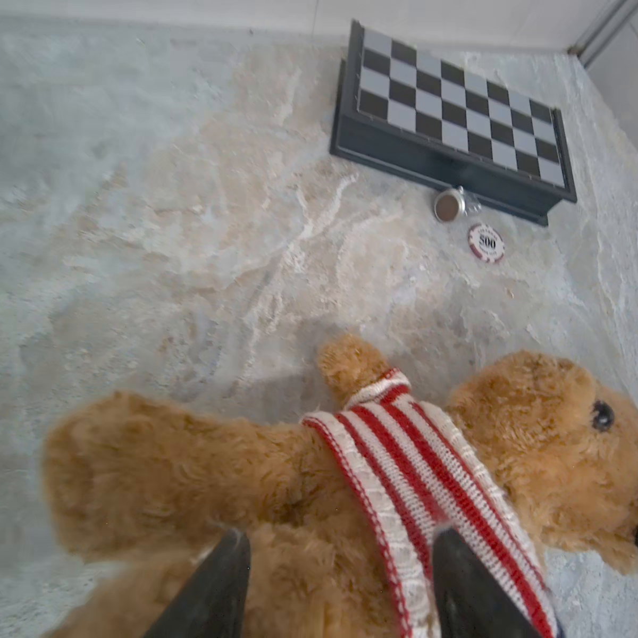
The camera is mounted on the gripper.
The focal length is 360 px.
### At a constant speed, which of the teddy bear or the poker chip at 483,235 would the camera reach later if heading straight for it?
the poker chip

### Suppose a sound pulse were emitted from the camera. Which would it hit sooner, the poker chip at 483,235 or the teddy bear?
the teddy bear

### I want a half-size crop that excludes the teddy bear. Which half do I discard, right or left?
right

